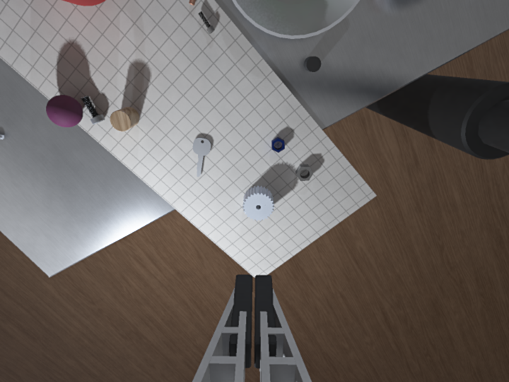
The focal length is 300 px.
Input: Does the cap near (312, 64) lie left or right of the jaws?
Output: Right.
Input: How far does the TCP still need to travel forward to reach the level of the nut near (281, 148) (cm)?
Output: 26.9cm.
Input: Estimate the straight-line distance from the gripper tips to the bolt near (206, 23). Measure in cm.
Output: 29.8cm.
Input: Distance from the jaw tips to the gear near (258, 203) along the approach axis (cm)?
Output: 25.4cm.
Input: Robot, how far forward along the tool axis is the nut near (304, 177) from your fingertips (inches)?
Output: 10.7in.
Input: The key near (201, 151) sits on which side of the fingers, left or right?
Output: Left.
